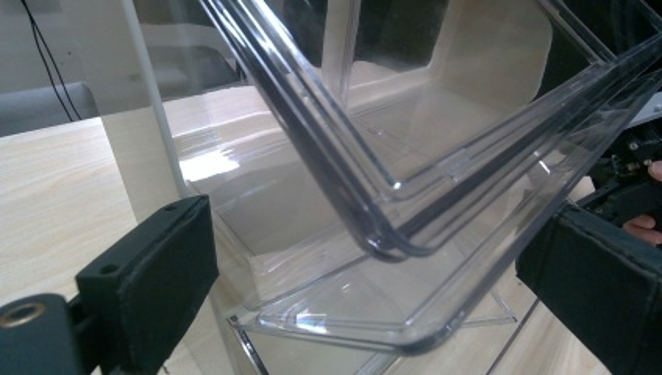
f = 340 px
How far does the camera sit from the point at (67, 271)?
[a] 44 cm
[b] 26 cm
[b] 26 cm
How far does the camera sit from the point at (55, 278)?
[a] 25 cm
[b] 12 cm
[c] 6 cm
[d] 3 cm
[a] 25 cm
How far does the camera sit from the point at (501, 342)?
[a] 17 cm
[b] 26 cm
[b] 26 cm
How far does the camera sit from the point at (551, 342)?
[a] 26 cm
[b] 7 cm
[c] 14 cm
[a] 26 cm
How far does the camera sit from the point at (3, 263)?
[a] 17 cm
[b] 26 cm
[b] 26 cm
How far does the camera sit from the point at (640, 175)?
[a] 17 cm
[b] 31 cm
[b] 31 cm
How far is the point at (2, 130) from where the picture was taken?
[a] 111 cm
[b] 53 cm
[a] 111 cm
